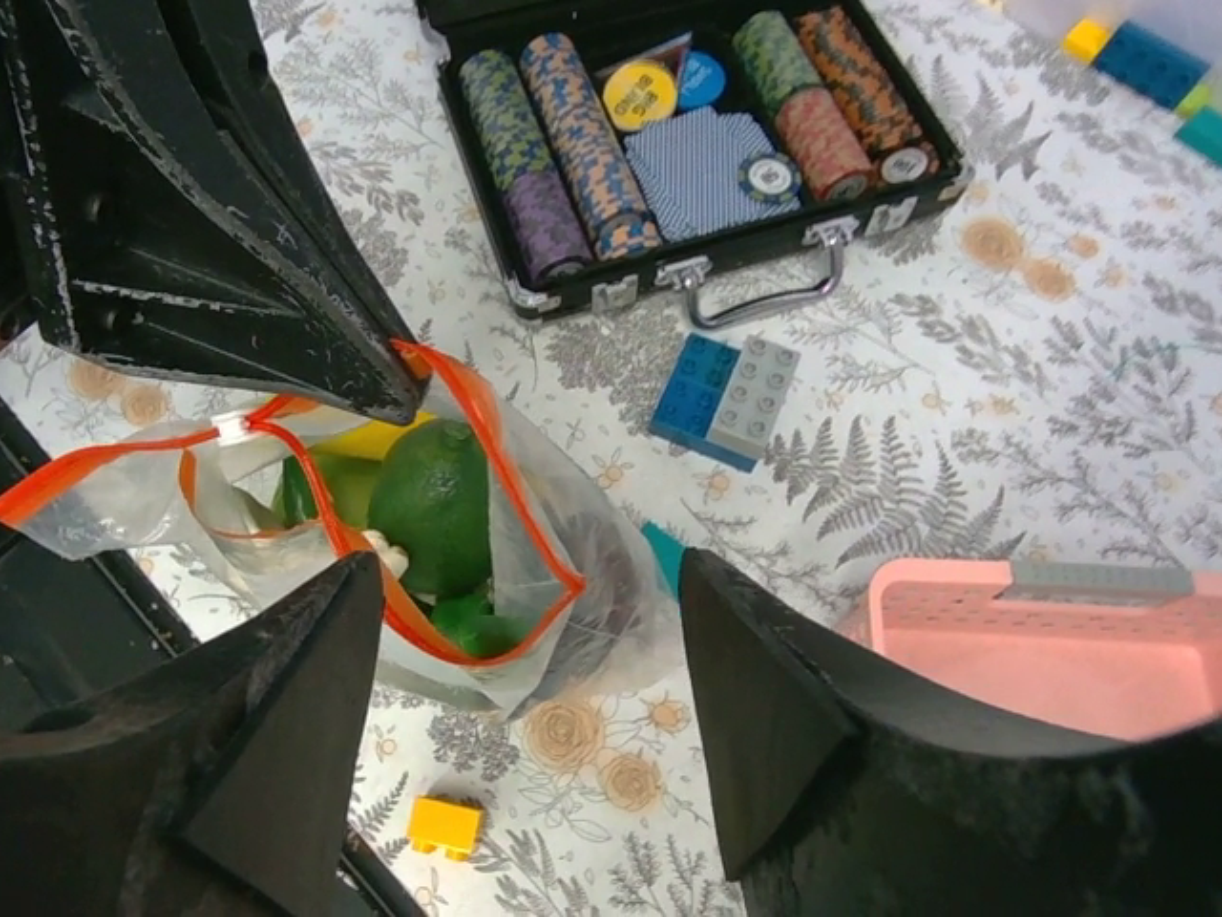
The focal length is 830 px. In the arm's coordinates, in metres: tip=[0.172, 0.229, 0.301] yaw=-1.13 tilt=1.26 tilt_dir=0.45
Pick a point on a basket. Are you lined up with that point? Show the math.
Basket: at (1117, 650)
Where the gripper would land, going straight down: (539, 624)
Gap right in the picture ~ 0.296 m
Gap up in the picture ~ 0.030 m (measured parallel to the ground, though from here the point appears below the landing spot)
Picture right, in the arm's axes = (cos(yaw), sin(yaw)) = (cos(-1.13), sin(-1.13)) = (0.427, -0.904)
Picture up, in the arm's axes = (-sin(yaw), cos(yaw)) = (0.904, 0.427)
Move = gap right * picture right + gap up * picture up = 0.296 * (0.427, -0.904) + 0.030 * (0.904, 0.427) = (0.154, -0.255) m
Target = tip + move = (0.172, 0.229) + (0.154, -0.255) = (0.326, -0.026) m
Distance to move = sqrt(0.154**2 + (-0.255)**2) = 0.298 m
Lined up (within 0.02 m)? 0.298 >= 0.02, so no
